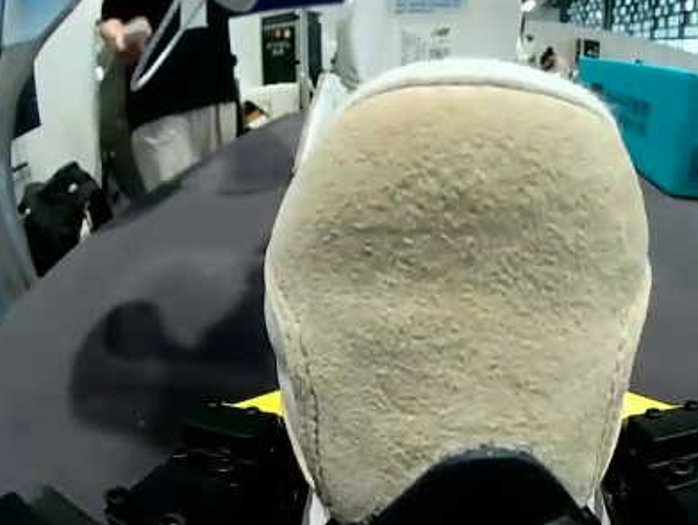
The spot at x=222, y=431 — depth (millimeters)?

74 mm.

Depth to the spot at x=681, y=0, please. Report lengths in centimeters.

320 cm.

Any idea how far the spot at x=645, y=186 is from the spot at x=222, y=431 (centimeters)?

44 cm.

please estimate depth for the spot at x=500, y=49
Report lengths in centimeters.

13 cm.

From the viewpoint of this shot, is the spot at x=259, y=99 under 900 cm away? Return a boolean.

True

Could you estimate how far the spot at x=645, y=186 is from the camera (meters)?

0.31 m.

